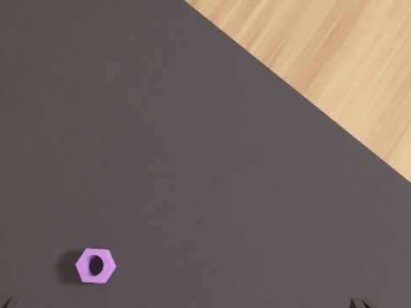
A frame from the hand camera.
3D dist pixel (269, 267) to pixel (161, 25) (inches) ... 4.6
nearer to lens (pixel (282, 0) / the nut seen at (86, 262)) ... nut seen at (86, 262)
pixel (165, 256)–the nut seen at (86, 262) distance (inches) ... 1.2
